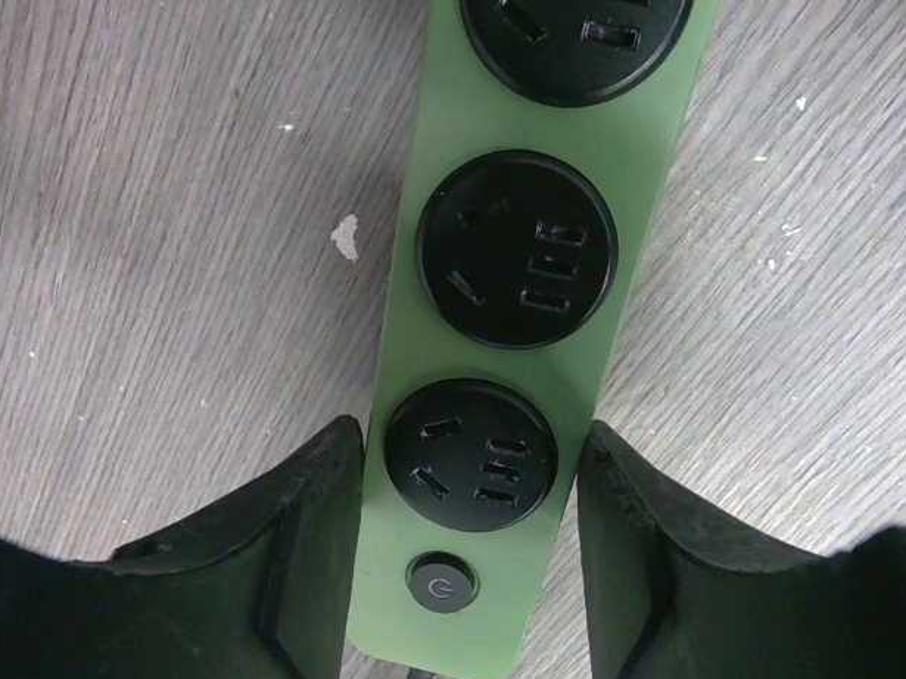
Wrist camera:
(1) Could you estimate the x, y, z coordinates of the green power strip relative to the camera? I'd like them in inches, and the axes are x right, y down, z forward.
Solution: (0.9, -1.4, 4.2)
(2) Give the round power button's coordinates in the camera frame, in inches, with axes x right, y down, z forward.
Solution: (-0.3, 2.0, 5.6)
